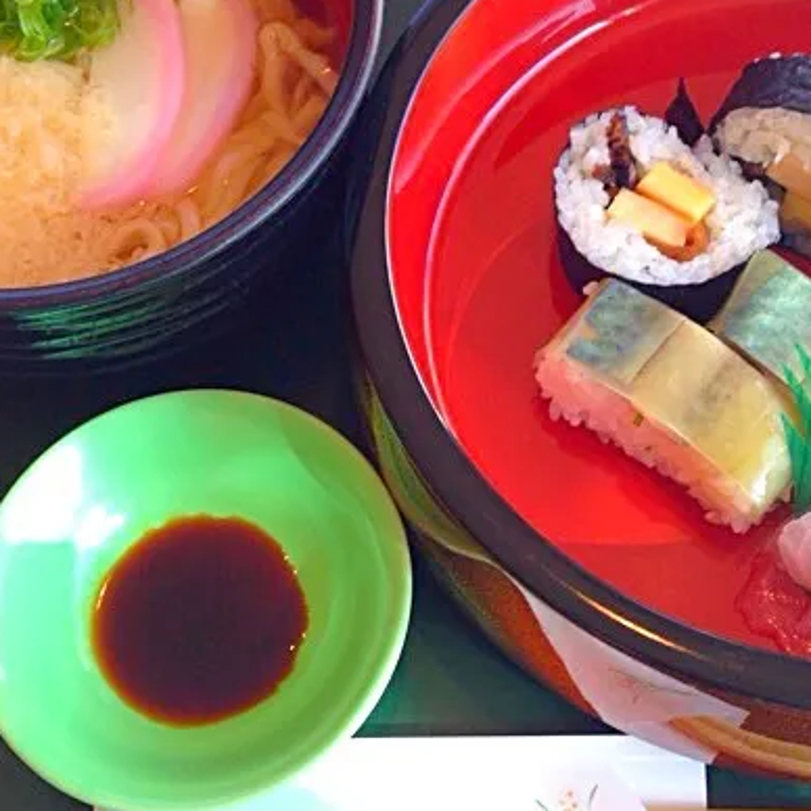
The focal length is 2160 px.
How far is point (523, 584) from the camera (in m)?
0.411
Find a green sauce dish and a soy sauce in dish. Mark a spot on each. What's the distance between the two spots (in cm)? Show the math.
Green sauce dish: pixel (187, 603), depth ≈ 45.5 cm
Soy sauce in dish: pixel (199, 619), depth ≈ 45.4 cm
Difference across the image ≈ 0.4 cm
Depth difference = 45.5 - 45.4 = 0.1 cm
Distance = √(difference across the image² + depth difference²) = √(0.4² + 0.1²) = 0.4 cm
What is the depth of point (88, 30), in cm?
49.1
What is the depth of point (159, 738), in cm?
43.8
